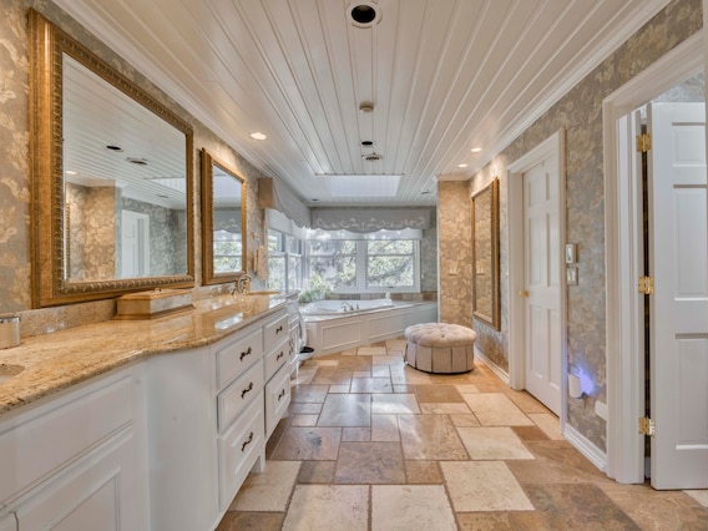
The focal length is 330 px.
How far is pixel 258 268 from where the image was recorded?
3619 mm

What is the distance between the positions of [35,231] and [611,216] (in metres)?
2.61

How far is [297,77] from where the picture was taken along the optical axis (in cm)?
203

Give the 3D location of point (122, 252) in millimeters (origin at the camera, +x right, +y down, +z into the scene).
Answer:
(-1176, -67, 1782)

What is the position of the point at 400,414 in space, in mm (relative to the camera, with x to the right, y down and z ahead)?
(373, 1164, 2601)

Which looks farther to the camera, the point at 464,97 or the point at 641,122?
the point at 464,97

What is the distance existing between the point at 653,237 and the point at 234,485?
2323mm

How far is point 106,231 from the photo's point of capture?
1678mm

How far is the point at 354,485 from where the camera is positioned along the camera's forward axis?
178 cm

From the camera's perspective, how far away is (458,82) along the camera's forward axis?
6.81 feet

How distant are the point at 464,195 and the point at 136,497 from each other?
4.27 meters

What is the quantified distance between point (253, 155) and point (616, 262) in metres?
3.13

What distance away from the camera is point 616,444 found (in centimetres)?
169

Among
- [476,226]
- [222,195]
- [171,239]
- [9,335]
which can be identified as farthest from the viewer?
[476,226]

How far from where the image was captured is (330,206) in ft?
19.8

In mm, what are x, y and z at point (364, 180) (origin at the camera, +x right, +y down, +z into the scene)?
(188, -1382, 5416)

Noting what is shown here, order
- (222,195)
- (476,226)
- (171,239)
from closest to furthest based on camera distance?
(171,239)
(222,195)
(476,226)

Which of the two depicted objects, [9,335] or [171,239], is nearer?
[9,335]

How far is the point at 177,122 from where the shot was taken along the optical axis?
2230mm

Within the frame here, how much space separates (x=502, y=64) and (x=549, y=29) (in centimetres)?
30

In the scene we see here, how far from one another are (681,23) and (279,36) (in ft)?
5.70

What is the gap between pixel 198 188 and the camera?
8.34ft

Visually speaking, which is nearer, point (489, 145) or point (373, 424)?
point (373, 424)
